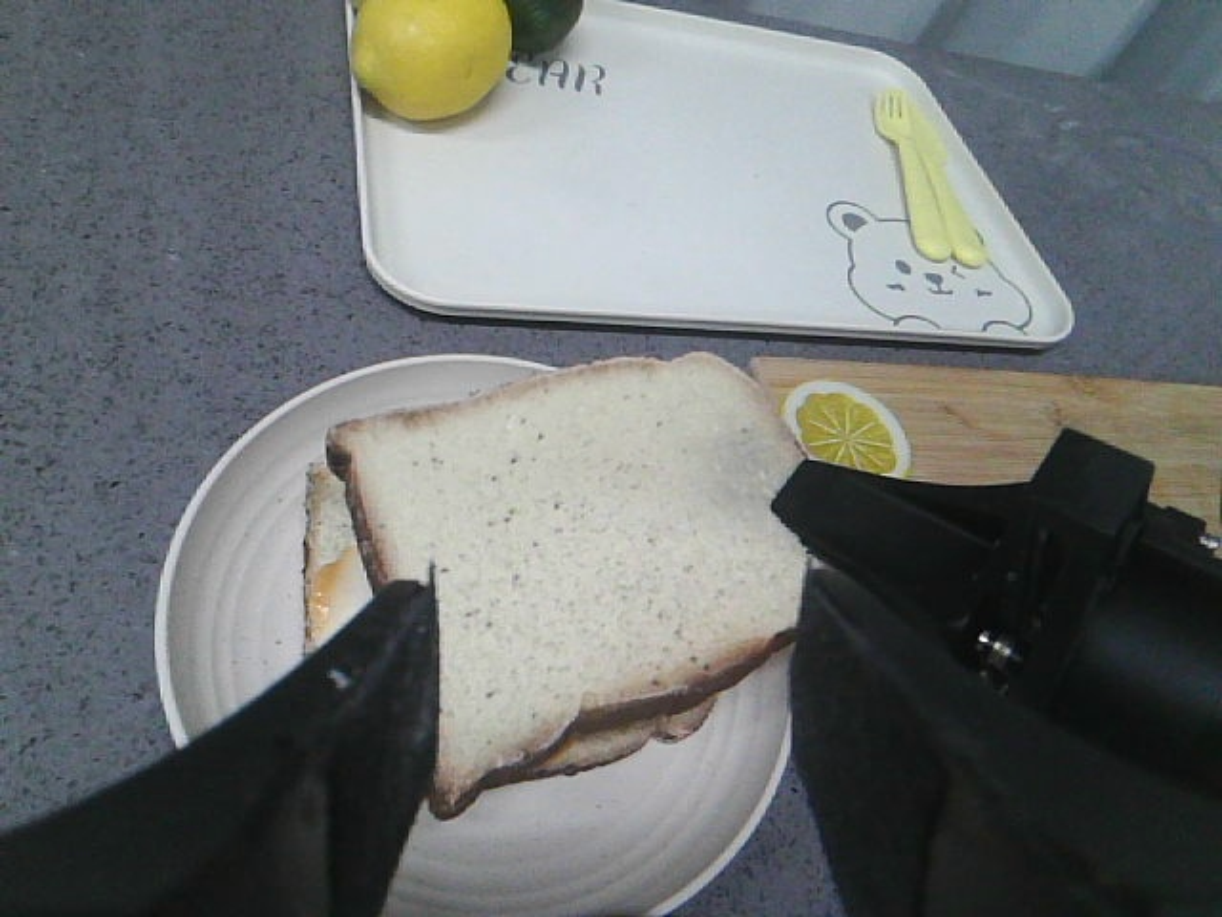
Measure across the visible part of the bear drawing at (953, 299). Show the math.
Actual size ~ 10.0 cm
Edge pixels: (849, 247), (1018, 331)
Apparent size = sqrt((1018 - 849)**2 + (331 - 247)**2) = 189 px
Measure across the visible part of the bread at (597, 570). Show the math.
Actual size ~ 10.4 cm
Edge pixels: (540, 377), (642, 720)
Apparent size = sqrt((642 - 540)**2 + (720 - 377)**2) = 358 px
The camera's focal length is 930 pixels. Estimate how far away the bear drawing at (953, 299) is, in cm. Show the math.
Distance from the camera = focal length * actual size / apparent size = 930 * 10.0 / 189 = 49.2 cm
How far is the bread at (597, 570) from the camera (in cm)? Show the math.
Distance from the camera = focal length * actual size / apparent size = 930 * 10.4 / 358 = 27.0 cm
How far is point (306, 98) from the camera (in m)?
0.450
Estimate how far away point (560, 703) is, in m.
0.231
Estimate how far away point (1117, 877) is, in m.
0.061
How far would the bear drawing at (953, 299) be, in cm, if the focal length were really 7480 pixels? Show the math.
Distance from the camera = focal length * actual size / apparent size = 7480 * 10.0 / 189 = 395.8 cm
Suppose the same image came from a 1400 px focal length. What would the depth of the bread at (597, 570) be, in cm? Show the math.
Distance from the camera = focal length * actual size / apparent size = 1400 * 10.4 / 358 = 40.7 cm
